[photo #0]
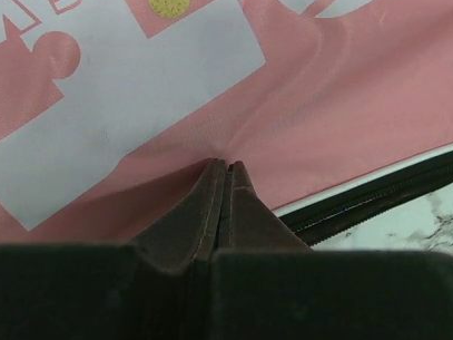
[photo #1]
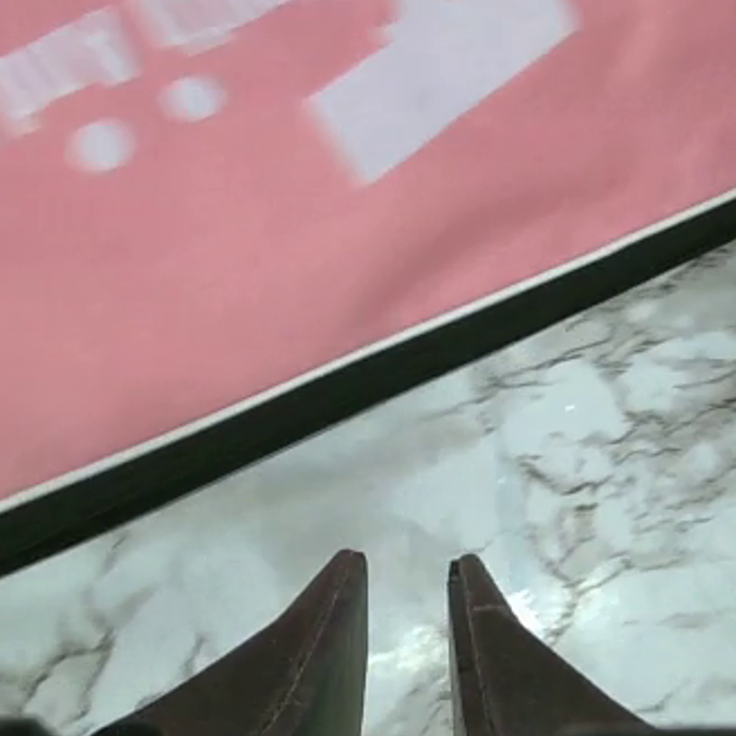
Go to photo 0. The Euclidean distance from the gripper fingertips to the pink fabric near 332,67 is 0.055 m.
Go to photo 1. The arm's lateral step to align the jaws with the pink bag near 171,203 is 0.059 m left.
